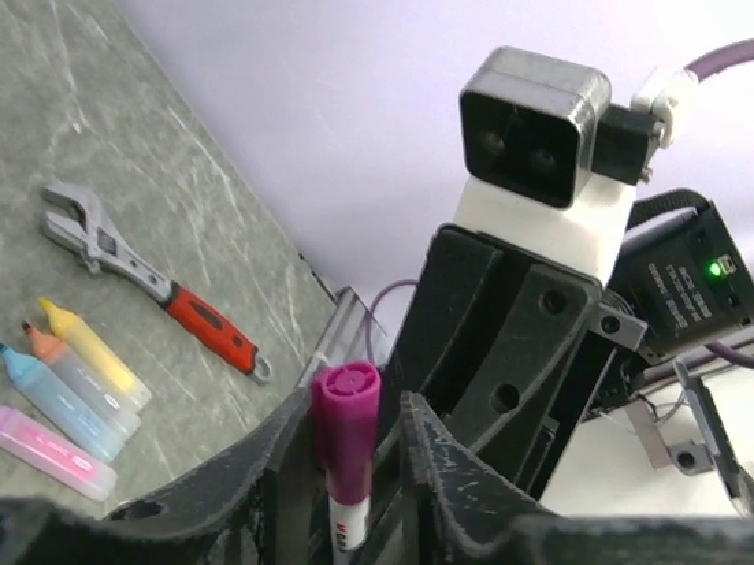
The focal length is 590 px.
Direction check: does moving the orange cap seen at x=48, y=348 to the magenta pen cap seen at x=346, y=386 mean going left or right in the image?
right
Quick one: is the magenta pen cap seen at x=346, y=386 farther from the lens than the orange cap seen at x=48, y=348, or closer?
closer
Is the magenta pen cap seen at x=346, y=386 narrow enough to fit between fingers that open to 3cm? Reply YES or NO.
YES
